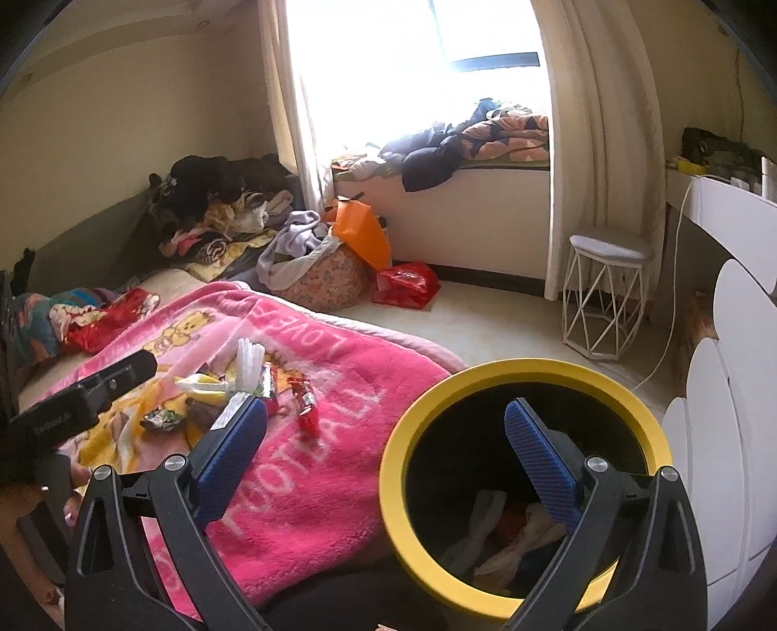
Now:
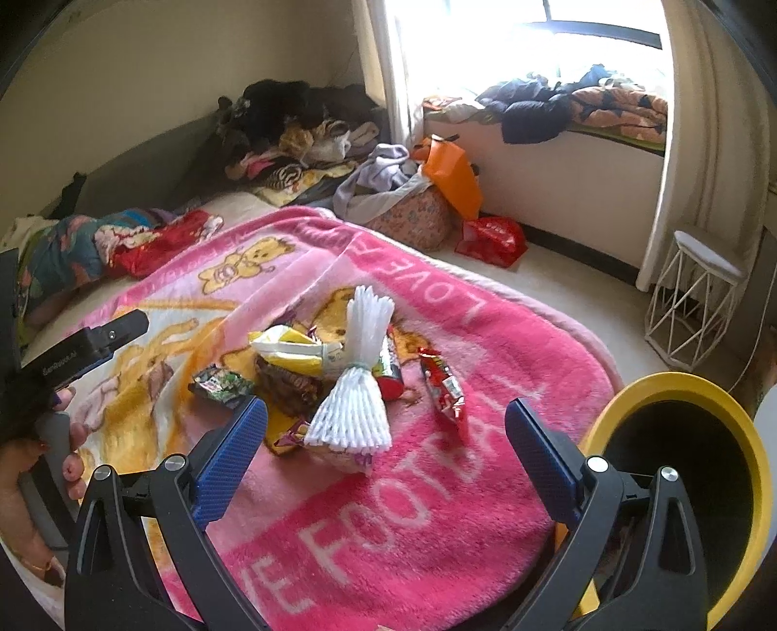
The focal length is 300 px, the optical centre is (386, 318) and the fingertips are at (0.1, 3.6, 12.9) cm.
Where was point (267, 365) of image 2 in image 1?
[192, 402]
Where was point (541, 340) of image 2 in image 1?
[384, 359]
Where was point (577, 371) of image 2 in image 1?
[414, 377]
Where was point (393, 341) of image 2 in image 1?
[274, 376]
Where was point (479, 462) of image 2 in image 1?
[326, 447]
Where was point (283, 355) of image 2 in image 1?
[198, 391]
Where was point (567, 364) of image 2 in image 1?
[406, 373]
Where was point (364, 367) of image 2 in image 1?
[246, 391]
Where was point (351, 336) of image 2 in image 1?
[237, 373]
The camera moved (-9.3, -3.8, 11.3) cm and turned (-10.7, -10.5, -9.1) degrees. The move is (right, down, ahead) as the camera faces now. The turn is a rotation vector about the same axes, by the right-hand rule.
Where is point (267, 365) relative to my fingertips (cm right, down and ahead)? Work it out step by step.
Match in image 1: (192, 402)
Lens distortion: too large to triangulate
Depth by eye ≈ 28.1 cm
Right of the camera ≈ -11.9 cm
Down from the camera ≈ 4.7 cm
Offset = (right, down, depth) − fingertips = (-11.9, 4.7, 28.1) − (0.1, 3.6, 12.9) = (-12.0, 1.1, 15.2) cm
Between the fingers? no
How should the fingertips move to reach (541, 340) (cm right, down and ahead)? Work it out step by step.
Match in image 1: (384, 359)
Lens distortion: too large to triangulate
Depth by eye ≈ 28.0 cm
Right of the camera ≈ 16.0 cm
Down from the camera ≈ 2.3 cm
Offset = (right, down, depth) − fingertips = (16.0, 2.3, 28.0) − (0.1, 3.6, 12.9) = (15.9, -1.3, 15.1) cm
Between the fingers? no
